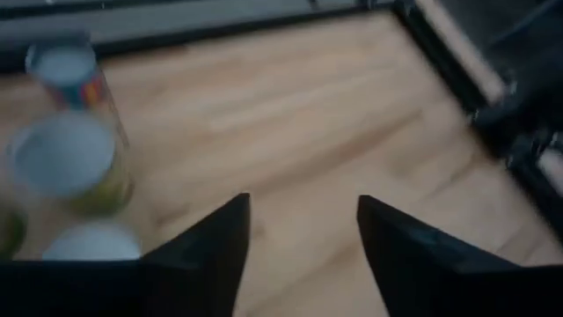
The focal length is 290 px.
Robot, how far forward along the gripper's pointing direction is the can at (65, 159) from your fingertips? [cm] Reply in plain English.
Only counting the approach direction, the can at (65, 159) is forward of the fingertip plane by 9.8 cm.
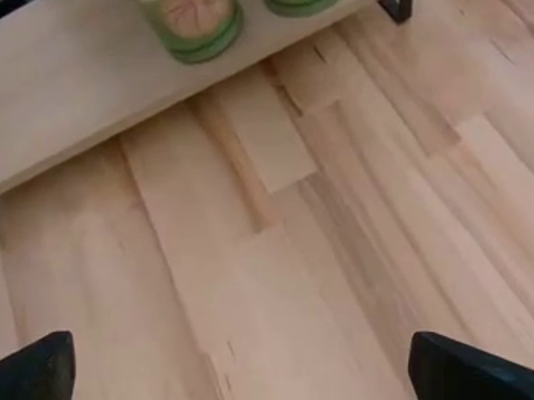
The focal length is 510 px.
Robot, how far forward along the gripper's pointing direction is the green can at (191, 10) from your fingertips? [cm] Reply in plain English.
Only counting the approach direction, the green can at (191, 10) is forward of the fingertip plane by 31.6 cm.
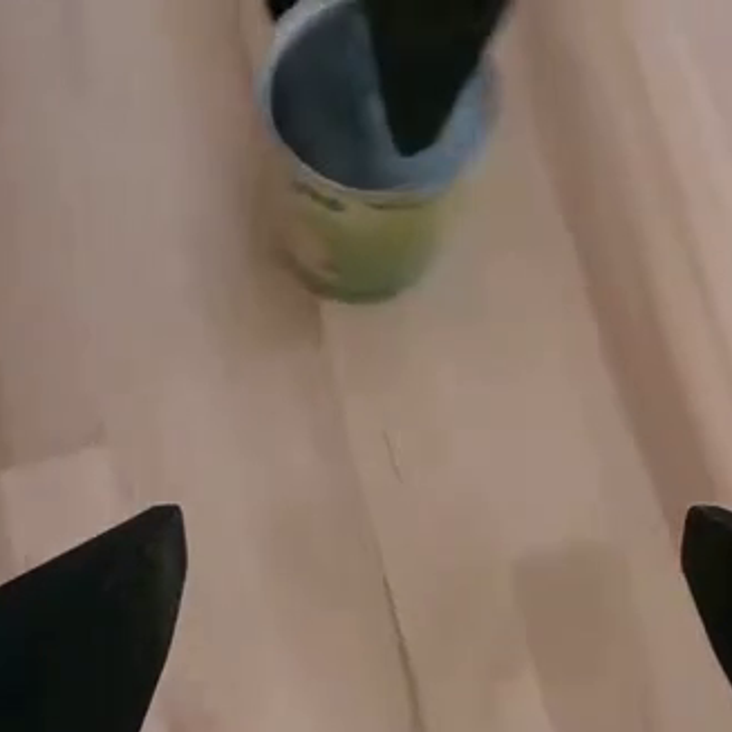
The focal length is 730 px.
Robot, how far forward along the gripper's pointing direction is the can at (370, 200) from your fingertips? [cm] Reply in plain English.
Only counting the approach direction, the can at (370, 200) is forward of the fingertip plane by 12.3 cm.
